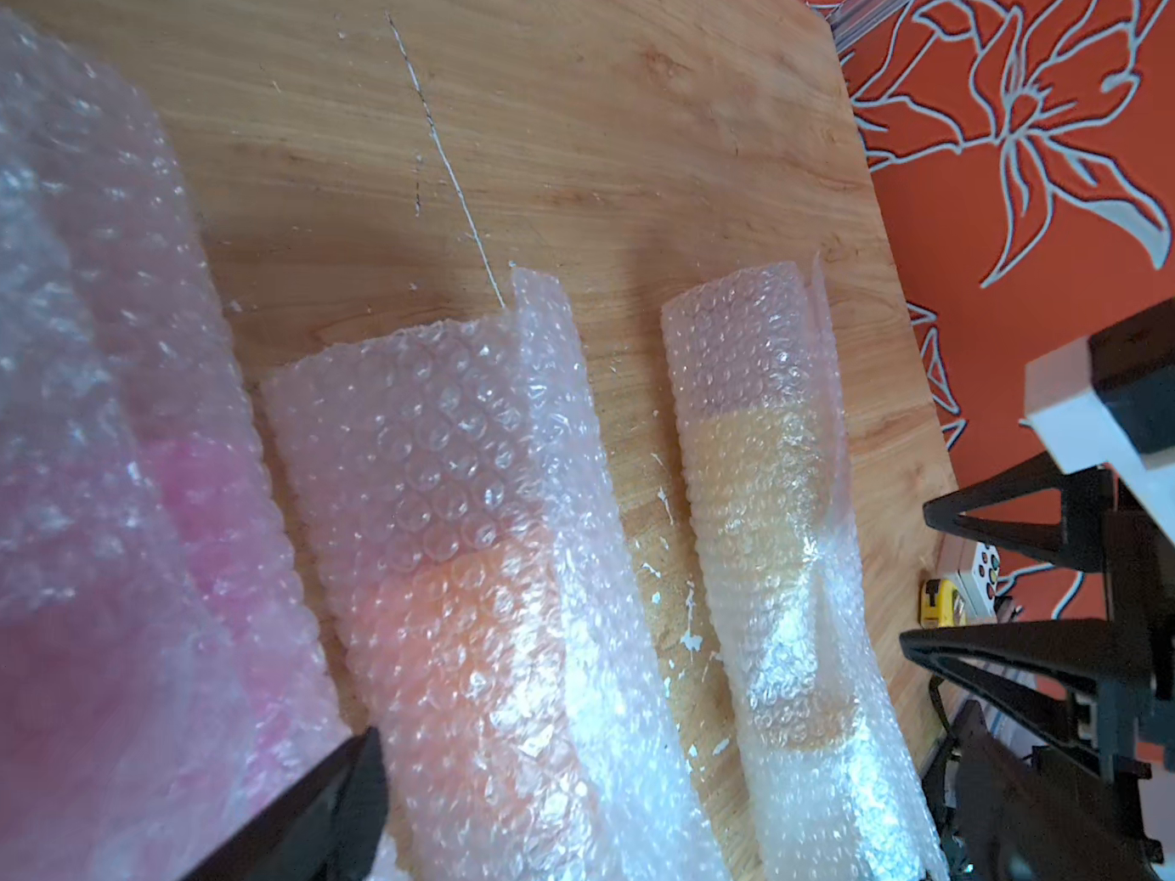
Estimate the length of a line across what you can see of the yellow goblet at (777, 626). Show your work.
Actual size ≈ 16.7 cm
Edge pixels: (749, 409), (794, 748)
Size in pixels = √((794 - 749)² + (748 - 409)²) = 342 px
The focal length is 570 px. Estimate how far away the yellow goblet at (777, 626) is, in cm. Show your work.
Distance = focal length · actual size / size in pixels = 570 · 16.7 / 342 = 27.8 cm
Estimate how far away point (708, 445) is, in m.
0.31
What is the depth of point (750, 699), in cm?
30.8
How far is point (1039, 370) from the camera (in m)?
0.19
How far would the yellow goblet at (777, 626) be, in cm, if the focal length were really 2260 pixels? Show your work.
Distance = focal length · actual size / size in pixels = 2260 · 16.7 / 342 = 110.4 cm
